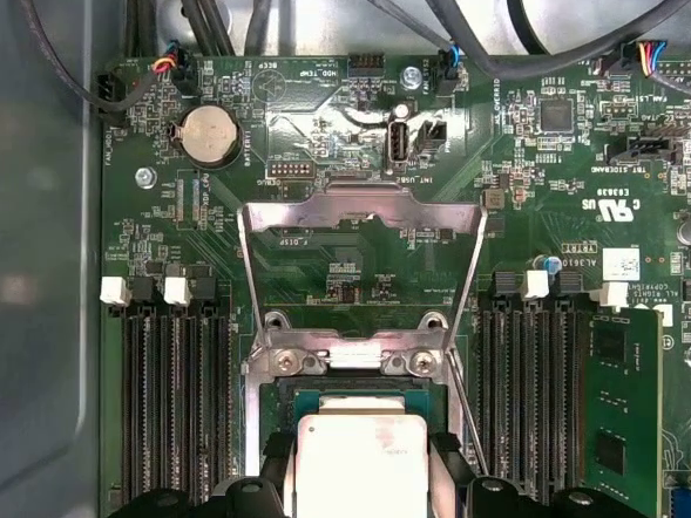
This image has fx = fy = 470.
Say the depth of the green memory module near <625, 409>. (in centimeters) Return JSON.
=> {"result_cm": 13.9}
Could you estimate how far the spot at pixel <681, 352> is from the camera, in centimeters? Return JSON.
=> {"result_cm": 16.4}
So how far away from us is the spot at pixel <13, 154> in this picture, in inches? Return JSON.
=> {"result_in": 4.9}
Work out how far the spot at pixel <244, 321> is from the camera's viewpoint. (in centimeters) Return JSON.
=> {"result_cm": 16.3}
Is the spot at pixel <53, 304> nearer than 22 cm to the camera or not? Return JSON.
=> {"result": true}
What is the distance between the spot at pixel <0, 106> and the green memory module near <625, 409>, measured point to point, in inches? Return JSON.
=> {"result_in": 7.7}
